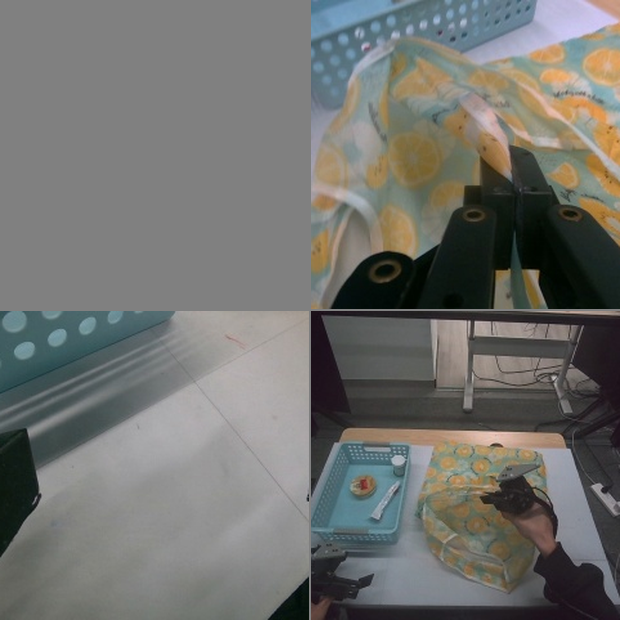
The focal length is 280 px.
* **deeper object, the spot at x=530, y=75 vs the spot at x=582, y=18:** the spot at x=582, y=18
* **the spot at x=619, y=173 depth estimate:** 8 inches
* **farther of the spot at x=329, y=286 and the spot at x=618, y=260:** the spot at x=329, y=286
